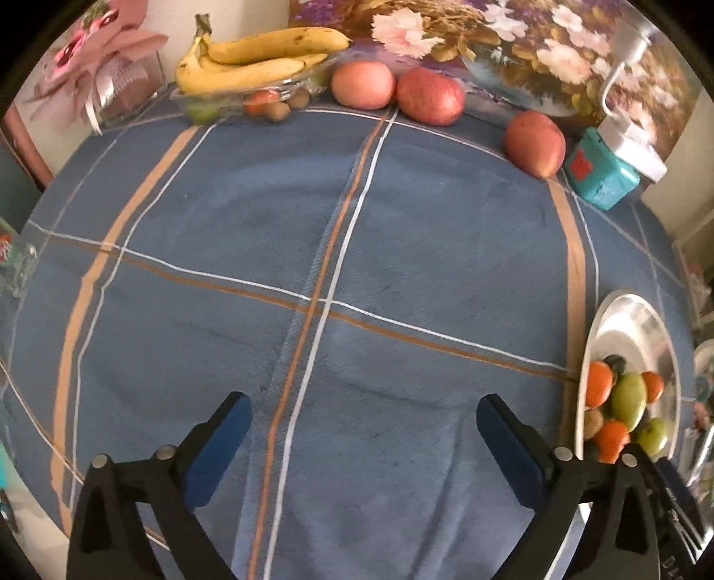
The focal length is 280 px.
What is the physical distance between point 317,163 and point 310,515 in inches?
10.49

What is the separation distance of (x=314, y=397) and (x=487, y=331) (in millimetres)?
123

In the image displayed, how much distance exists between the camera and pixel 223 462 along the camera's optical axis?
0.247 ft

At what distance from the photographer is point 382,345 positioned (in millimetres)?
169

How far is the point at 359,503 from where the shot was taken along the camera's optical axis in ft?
0.445

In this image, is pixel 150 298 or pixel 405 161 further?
pixel 405 161

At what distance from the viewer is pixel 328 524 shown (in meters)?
0.129

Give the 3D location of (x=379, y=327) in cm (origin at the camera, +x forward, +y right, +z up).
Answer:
(17.3, 1.2, -0.9)

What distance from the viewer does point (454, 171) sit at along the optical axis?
221mm

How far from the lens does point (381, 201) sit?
0.206 metres

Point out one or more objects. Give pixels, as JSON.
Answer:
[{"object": "pink bouquet", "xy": [103, 58]}, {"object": "glass dish", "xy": [277, 87]}, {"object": "plate", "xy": [634, 321]}]

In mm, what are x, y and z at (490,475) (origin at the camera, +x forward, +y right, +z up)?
(145, 86, -108)

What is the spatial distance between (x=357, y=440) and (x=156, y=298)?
178 millimetres

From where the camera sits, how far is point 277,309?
0.172 meters

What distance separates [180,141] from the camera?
0.228 m

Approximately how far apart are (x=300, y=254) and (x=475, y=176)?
17.9cm

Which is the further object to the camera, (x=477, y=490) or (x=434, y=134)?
(x=434, y=134)

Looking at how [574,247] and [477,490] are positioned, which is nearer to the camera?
[477,490]
